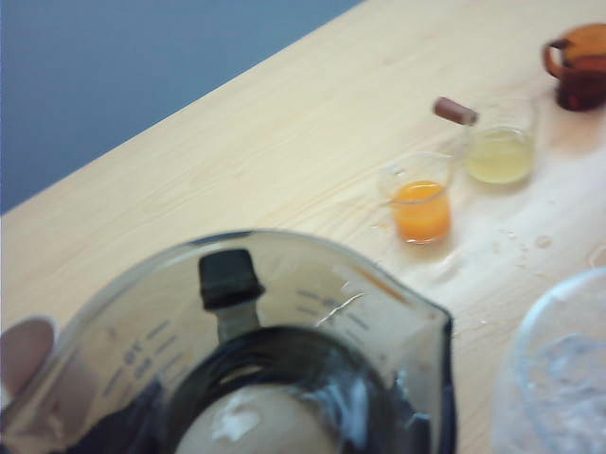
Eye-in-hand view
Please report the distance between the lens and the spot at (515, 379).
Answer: Approx. 29.0 cm
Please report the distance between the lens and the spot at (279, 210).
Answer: Approx. 46.8 cm
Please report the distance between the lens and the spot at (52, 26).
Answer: Approx. 54.7 cm
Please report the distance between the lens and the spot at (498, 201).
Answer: Approx. 38.6 cm
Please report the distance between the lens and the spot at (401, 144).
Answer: Approx. 47.5 cm
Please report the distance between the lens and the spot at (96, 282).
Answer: Approx. 48.7 cm
